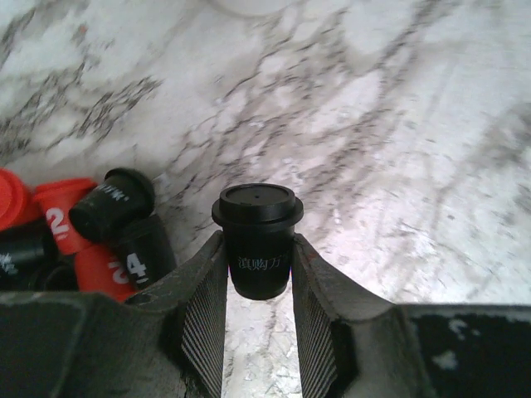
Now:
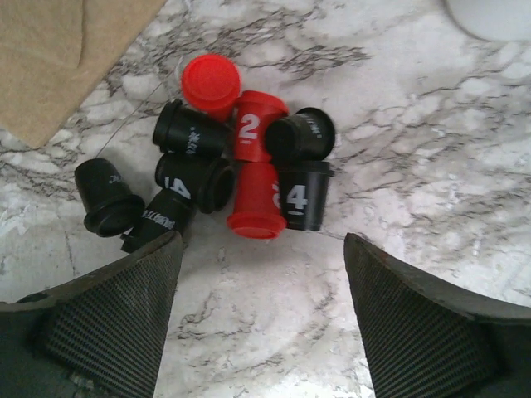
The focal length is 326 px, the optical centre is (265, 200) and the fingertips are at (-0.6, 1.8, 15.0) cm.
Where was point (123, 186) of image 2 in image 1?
out of view
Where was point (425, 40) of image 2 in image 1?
[206, 40]
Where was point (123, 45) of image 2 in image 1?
out of view
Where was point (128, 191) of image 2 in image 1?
out of view
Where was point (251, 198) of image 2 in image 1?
[92, 289]
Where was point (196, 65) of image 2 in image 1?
out of view
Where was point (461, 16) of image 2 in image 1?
[228, 4]
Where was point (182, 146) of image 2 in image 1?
out of view
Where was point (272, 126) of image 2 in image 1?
[71, 215]
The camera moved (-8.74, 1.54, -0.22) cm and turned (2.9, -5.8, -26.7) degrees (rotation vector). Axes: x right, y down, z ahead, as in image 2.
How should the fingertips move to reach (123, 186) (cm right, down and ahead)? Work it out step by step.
In image 1: out of view, so can't triangulate
Depth ≈ 19.8 cm
Right of the camera = (x - centre x) × depth / focal length = (123 - 265) × 19.8 / 326 = -8.6 cm
Down from the camera = (y - centre y) × depth / focal length = (186 - 200) × 19.8 / 326 = -0.9 cm
Offset = (right, down, depth) - fingertips = (-8.6, -0.9, 19.8) - (-0.6, 1.8, 15.0) = (-8.0, -2.7, 4.8) cm
Would the fingertips close on that exact spot? no
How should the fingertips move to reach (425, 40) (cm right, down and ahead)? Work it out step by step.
In image 1: (206, 40)
Lens distortion: small
Corrected for the turn = (206, 40) rotated by (-2.9, 5.8, 26.7) degrees = (311, 58)
Shift in x = 311 - 425 = -114 px
Pixels from centre = 311 - 265 = 46 px
Depth = (focal length × move right - pixels from centre × move ahead) / shift = (326 × (-8.74) - 46 × (-0.22)) / (-114) = (-2849.24 - (-10.12)) / (-114) = -2839.12 / (-114) = 24.9 cm
Right of the camera ≈ 12.4 cm
Down from the camera ≈ -12.4 cm
Offset = (right, down, depth) - fingertips = (12.4, -12.4, 24.9) - (-0.6, 1.8, 15.0) = (13.0, -14.2, 9.9) cm
Would the fingertips close on that exact spot? no
